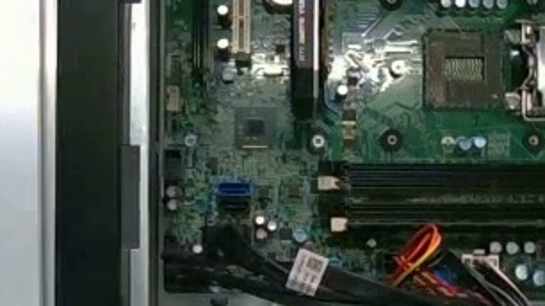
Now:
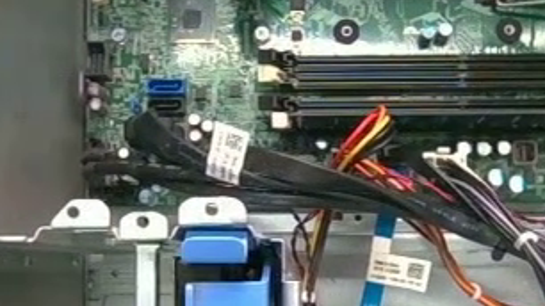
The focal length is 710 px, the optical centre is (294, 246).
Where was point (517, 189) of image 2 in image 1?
[540, 282]
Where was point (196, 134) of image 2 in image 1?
[262, 232]
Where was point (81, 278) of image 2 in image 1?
out of view
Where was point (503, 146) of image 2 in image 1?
[528, 246]
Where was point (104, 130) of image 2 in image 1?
[177, 225]
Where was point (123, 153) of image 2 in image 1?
[197, 250]
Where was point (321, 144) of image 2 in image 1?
[371, 243]
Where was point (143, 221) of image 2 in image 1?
out of view
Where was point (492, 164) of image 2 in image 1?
[518, 260]
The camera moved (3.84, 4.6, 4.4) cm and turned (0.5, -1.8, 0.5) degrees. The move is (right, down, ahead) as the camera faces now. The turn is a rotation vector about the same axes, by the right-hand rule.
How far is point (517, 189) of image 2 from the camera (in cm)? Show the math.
Match in image 1: (540, 282)
Lens distortion: small
Without the rotation = (540, 282) rotated by (-0.5, 1.8, -0.5) degrees = (566, 286)
Shift in y = 286 - 189 = 97 px
Pixels from centre = 286 - 246 = 40 px
Depth = (focal length * move down - pixels from centre * move ahead) / shift = (710 * 4.6 - 40 * 4.4) / 97 = (3266 - 176) / 97 = 3090 / 97 = 31.9 cm
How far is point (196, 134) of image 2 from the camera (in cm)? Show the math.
Match in image 1: (262, 232)
Lens distortion: small
Without the rotation = (262, 232) rotated by (-0.5, 1.8, -0.5) degrees = (284, 238)
Shift in y = 238 - 134 = 104 px
Pixels from centre = 238 - 246 = -8 px
Depth = (focal length * move down - pixels from centre * move ahead) / shift = (710 * 4.6 - (-8) * 4.4) / 104 = (3266 - (-35.2)) / 104 = 3301.2 / 104 = 31.7 cm
